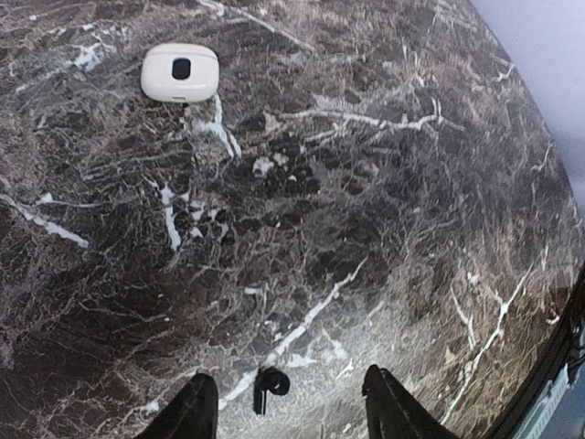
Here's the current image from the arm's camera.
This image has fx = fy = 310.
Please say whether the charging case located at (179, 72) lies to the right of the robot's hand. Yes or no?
no
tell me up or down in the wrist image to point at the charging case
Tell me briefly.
Shift up.
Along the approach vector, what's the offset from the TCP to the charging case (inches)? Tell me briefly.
The charging case: 5.4 inches.
